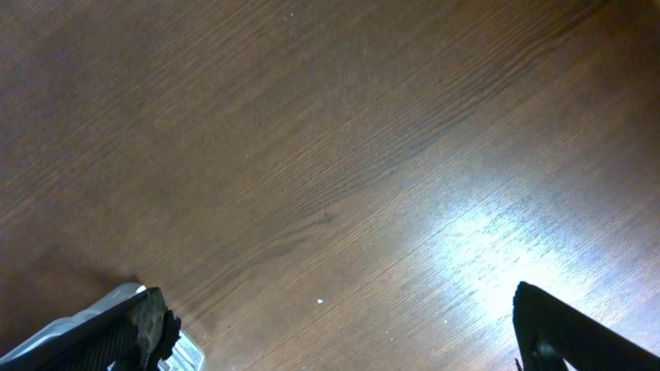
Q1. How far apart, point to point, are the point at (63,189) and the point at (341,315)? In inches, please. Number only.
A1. 11.2

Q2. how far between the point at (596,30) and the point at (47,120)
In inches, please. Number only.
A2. 20.3

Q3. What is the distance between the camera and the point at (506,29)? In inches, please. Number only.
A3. 12.4

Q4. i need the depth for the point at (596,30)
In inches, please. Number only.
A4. 12.7

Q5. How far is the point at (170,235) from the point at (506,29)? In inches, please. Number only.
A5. 14.6

